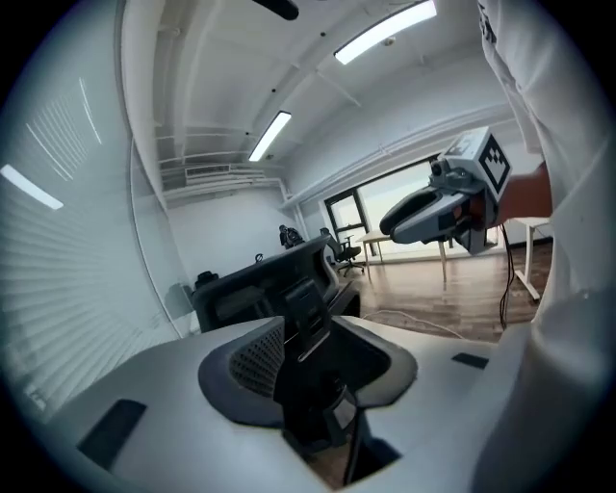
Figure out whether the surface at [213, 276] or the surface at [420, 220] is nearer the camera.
The surface at [420, 220]
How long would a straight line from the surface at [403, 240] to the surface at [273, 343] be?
Approx. 158 millimeters
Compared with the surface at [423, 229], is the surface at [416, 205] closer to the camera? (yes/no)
No
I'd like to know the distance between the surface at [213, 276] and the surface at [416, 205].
Approx. 3100 millimeters
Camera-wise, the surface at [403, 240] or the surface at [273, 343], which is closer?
The surface at [273, 343]
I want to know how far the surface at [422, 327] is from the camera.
Approx. 1085 millimeters
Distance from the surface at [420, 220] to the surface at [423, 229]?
Approx. 11 millimeters
